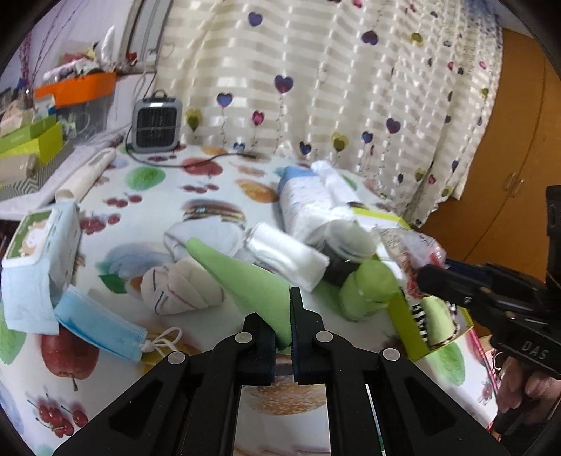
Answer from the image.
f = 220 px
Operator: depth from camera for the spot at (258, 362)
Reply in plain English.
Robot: The spot at (258, 362) sits 7.1 centimeters from the camera.
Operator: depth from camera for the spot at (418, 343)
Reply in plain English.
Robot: The spot at (418, 343) sits 19.5 centimeters from the camera.
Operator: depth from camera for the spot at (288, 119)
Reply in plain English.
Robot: The spot at (288, 119) sits 64.0 centimeters from the camera.
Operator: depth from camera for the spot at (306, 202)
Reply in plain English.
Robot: The spot at (306, 202) sits 28.5 centimeters from the camera.
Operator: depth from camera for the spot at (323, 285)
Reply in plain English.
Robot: The spot at (323, 285) sits 26.6 centimeters from the camera.
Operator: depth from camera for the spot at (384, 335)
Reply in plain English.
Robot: The spot at (384, 335) sits 22.7 centimeters from the camera.
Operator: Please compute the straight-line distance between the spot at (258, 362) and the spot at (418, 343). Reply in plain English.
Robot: Going straight from the spot at (258, 362) to the spot at (418, 343) covers 22.7 centimeters.
